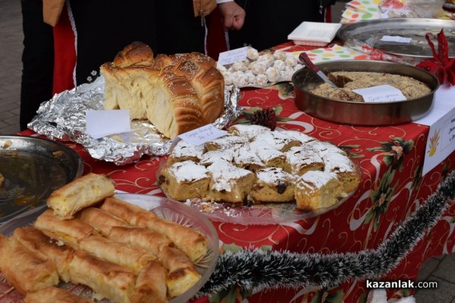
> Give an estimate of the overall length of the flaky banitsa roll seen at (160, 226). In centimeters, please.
17.4cm end to end.
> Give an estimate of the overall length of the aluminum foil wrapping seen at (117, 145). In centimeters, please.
40.4cm end to end.
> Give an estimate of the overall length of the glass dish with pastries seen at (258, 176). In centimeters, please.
35.2cm end to end.
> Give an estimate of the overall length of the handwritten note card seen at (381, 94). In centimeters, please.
11.0cm end to end.
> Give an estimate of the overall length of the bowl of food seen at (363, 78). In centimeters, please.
29.6cm end to end.
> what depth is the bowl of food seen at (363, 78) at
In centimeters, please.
About 184.4cm from the camera.
